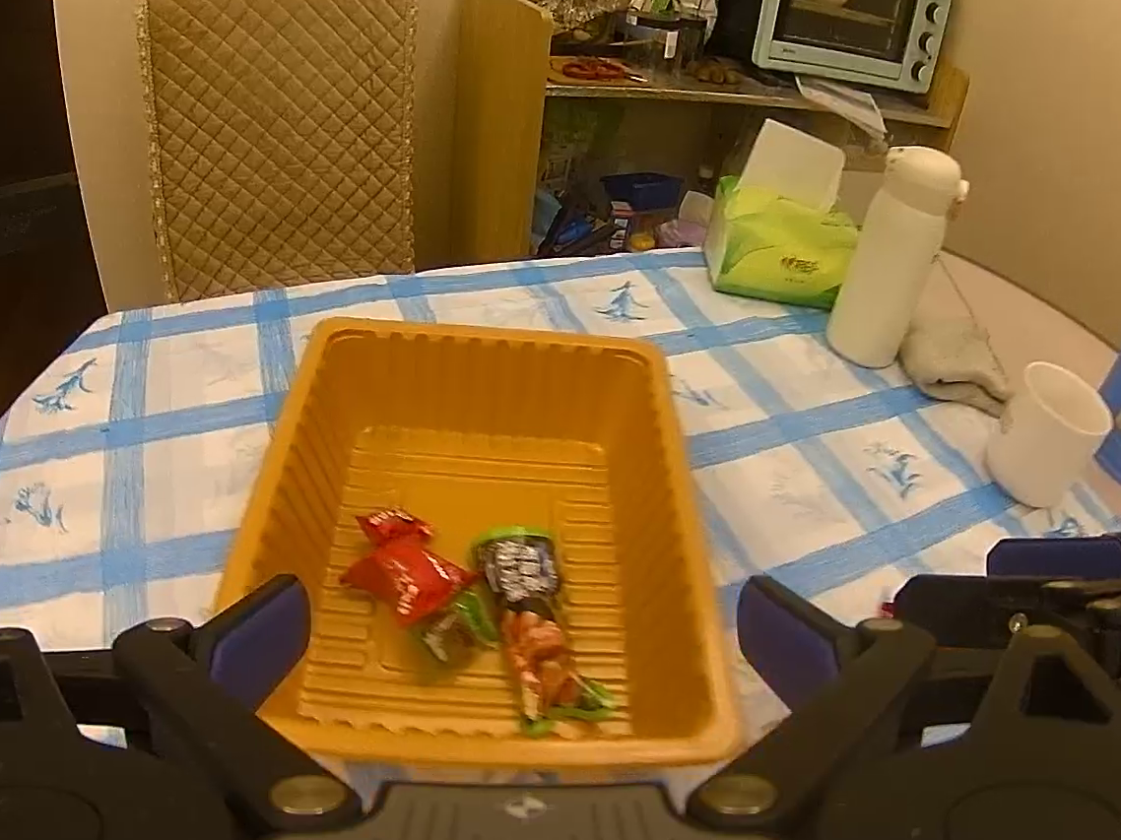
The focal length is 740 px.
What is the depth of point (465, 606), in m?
0.345
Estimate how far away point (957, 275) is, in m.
0.754
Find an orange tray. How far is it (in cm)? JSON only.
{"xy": [469, 428], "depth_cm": 46.6}
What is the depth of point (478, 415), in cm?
46.3
